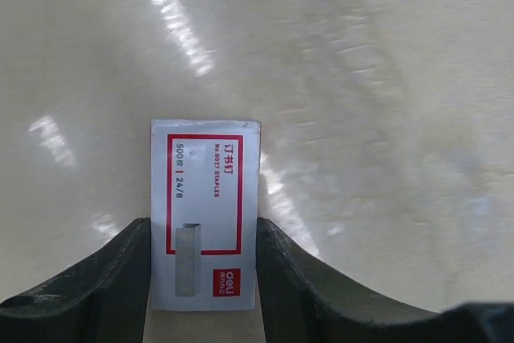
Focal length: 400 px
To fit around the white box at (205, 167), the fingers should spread 3.7 centimeters.
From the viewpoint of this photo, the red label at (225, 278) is 14.0 centimeters away.
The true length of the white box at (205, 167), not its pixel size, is 6.6 centimeters.
